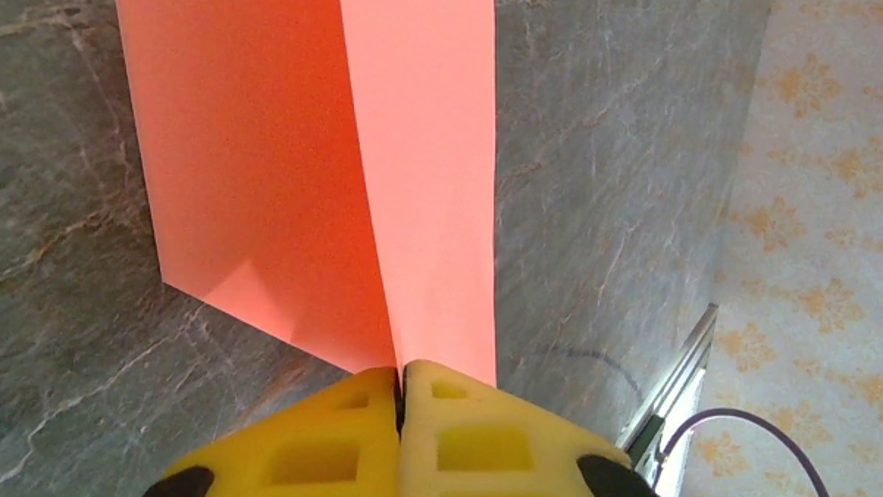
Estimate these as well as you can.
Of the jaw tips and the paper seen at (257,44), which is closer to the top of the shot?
The paper seen at (257,44) is nearer the top of the shot than the jaw tips.
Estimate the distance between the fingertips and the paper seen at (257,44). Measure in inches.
About 2.3 in from the paper seen at (257,44).
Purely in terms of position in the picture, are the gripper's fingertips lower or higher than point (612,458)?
The gripper's fingertips are higher in the picture.
